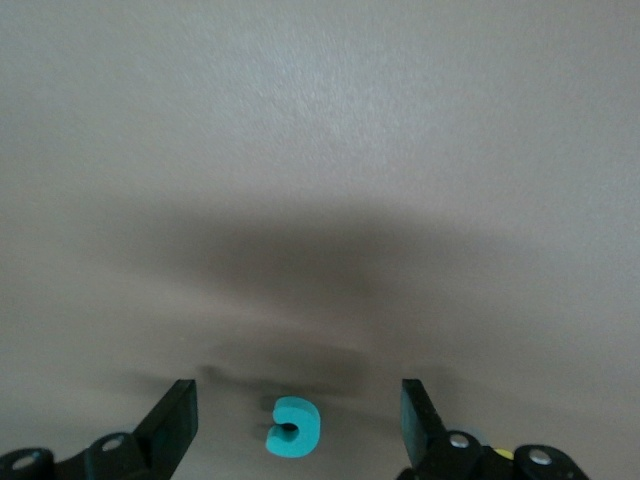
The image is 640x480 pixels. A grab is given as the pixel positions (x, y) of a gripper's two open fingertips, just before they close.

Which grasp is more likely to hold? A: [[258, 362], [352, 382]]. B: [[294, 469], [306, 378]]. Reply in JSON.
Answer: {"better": "B", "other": "misses"}

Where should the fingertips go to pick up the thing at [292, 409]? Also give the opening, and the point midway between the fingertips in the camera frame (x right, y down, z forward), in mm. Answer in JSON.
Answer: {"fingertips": [[246, 417], [344, 432]], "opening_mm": 43, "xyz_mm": [-12, 79, 168]}

